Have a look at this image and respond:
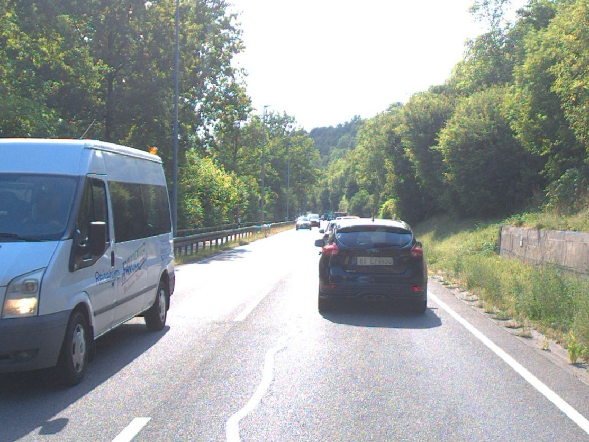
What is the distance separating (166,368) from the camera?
28.3 ft

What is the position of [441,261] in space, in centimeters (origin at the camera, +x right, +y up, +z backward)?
(447, -119, -2578)

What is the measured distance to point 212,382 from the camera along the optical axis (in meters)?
7.85

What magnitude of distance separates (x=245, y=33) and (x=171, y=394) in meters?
45.3

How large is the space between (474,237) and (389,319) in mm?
20123

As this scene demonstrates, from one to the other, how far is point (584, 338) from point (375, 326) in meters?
2.89

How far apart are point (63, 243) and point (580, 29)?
15709 mm

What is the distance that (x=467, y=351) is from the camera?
9634 millimetres

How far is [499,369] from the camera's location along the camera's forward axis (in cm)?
843

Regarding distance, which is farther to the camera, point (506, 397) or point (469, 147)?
point (469, 147)

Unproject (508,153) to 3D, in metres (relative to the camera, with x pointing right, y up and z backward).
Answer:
(9.12, 2.75, -35.78)

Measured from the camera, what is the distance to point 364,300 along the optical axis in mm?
13424

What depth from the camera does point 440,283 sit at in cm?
1967

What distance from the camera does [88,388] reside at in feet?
25.1

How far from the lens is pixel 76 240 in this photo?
32.9 ft

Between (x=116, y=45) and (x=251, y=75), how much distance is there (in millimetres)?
24573

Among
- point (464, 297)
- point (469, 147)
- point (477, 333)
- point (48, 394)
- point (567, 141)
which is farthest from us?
point (469, 147)

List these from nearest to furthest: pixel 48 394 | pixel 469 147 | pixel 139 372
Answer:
pixel 48 394
pixel 139 372
pixel 469 147

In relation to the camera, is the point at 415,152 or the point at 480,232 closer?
the point at 480,232

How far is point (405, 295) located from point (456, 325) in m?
1.30

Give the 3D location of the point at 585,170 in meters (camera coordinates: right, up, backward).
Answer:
(9.24, 1.52, -26.62)

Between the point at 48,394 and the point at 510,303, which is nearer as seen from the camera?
the point at 48,394

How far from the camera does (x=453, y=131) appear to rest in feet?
129
